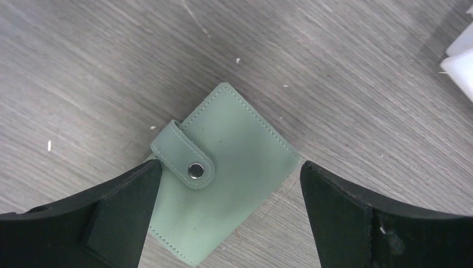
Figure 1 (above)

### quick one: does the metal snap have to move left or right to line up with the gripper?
right

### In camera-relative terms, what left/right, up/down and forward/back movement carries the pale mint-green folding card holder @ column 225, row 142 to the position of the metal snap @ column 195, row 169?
left 1.8 centimetres, then down 1.6 centimetres, then back 0.2 centimetres

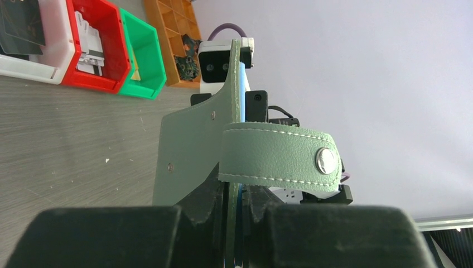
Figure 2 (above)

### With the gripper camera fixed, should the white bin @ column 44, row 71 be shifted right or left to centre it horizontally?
right

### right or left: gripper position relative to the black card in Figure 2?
right

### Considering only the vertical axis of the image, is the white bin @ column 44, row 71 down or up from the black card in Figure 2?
down

